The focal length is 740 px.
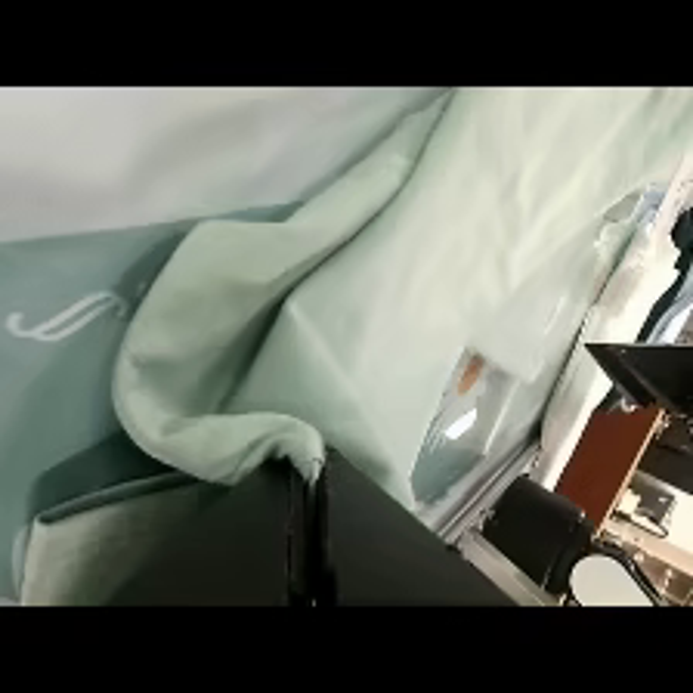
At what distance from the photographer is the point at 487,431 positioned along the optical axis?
1.905ft

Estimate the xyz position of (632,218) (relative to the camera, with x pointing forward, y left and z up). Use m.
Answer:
(0.675, -0.281, 0.128)

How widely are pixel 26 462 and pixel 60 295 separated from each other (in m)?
0.043

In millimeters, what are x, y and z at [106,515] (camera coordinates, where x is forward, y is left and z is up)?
(201, 58, -42)

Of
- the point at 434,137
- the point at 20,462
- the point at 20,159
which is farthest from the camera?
the point at 434,137

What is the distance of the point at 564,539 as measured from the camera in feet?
2.453

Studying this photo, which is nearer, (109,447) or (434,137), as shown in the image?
(109,447)

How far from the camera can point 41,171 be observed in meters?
0.142

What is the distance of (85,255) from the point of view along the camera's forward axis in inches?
6.36

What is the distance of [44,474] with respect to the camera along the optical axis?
0.182 metres

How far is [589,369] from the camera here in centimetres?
74.0

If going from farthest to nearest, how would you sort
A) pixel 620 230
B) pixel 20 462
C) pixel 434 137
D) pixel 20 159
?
pixel 620 230 > pixel 434 137 > pixel 20 462 > pixel 20 159

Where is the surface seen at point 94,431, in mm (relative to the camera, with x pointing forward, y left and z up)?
(190, 59, -19)

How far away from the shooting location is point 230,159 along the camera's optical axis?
0.186m

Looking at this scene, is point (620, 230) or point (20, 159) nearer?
point (20, 159)

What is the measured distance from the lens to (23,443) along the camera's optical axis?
17.2 centimetres

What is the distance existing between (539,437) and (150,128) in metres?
0.712

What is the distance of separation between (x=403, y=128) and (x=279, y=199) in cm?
6.1

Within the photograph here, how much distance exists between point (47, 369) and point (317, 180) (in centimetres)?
9.9

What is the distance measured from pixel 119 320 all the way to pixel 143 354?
0.034ft

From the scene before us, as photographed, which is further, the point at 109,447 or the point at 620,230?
the point at 620,230

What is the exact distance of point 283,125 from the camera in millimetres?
196

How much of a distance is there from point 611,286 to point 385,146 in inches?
22.43
